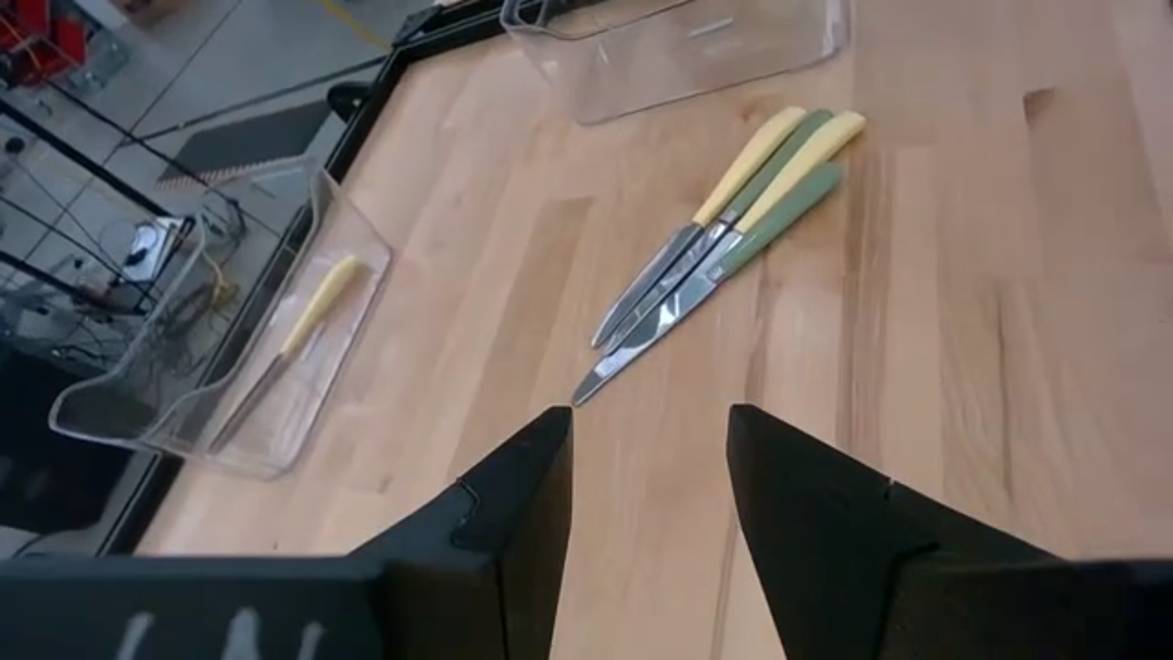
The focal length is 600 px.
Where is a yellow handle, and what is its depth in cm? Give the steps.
Position in the image: (779, 125)
Edges: (695, 222), (795, 107)
Apparent size = sqrt((795 - 695)^2 + (222 - 107)^2) = 152 px
Actual size: about 11.0 cm
Depth = focal length * actual size / apparent size = 600 * 11.0 / 152 = 43.4 cm
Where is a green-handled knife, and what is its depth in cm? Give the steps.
Position in the image: (743, 246)
Edges: (579, 385), (835, 165)
Apparent size = sqrt((835 - 579)^2 + (385 - 165)^2) = 338 px
Actual size: about 21.2 cm
Depth = focal length * actual size / apparent size = 600 * 21.2 / 338 = 37.6 cm
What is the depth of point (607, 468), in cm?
33.9
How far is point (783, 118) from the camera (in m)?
0.414
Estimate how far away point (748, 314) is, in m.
0.352
